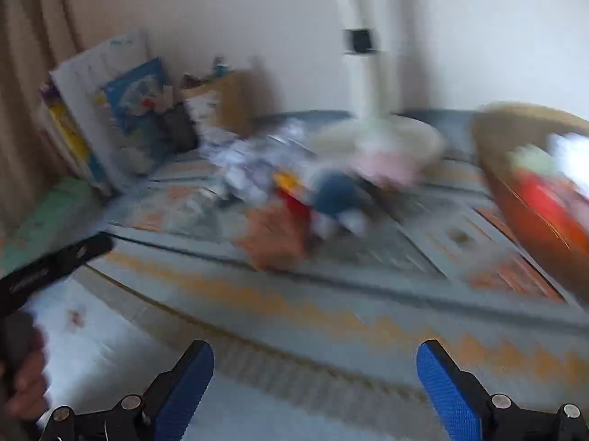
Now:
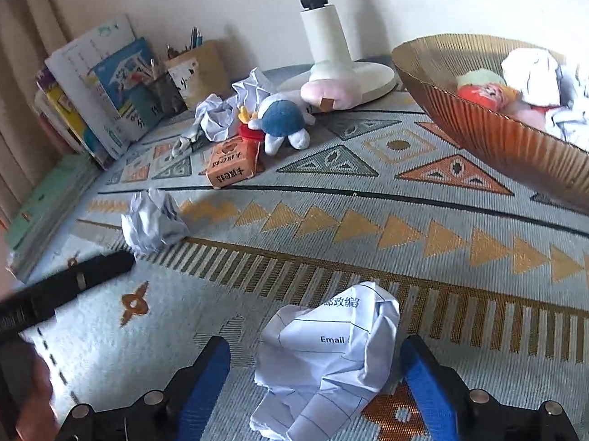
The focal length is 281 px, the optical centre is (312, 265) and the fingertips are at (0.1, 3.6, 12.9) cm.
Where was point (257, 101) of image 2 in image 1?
[300, 163]
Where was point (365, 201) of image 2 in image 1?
[436, 314]
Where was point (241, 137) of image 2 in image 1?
[283, 207]
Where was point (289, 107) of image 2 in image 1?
[345, 183]
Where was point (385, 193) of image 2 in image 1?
[453, 301]
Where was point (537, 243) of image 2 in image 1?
out of view
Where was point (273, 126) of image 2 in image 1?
[328, 204]
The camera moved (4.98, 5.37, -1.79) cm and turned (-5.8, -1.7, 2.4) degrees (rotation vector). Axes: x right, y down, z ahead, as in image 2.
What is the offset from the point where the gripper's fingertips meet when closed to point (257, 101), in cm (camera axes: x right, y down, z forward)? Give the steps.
In image 1: (300, 163)
Lens distortion: too large to triangulate
Estimated depth ≈ 25.9 cm
Right of the camera ≈ -5.8 cm
Down from the camera ≈ -17.6 cm
From the fingertips = (right, down, depth) - fingertips = (-5.8, -17.6, 25.9) - (0.1, 3.6, 12.9) = (-5.9, -21.2, 13.0) cm
Between the fingers? no
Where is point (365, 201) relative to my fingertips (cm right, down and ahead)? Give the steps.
In image 1: (436, 314)
Lens distortion: too large to triangulate
Estimated depth ≈ 18.2 cm
Right of the camera ≈ 3.6 cm
Down from the camera ≈ -4.3 cm
From the fingertips = (right, down, depth) - fingertips = (3.6, -4.3, 18.2) - (0.1, 3.6, 12.9) = (3.5, -7.9, 5.3) cm
Between the fingers? no
